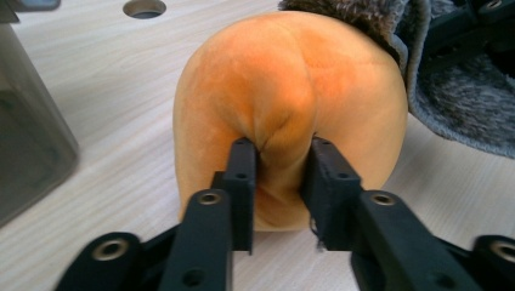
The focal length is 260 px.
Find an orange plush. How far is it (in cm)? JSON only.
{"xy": [290, 79], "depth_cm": 8.2}
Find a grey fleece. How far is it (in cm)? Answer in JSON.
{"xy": [460, 97], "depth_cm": 13.1}
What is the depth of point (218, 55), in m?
0.093
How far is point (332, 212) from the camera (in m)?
0.072
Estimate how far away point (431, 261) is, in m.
0.048
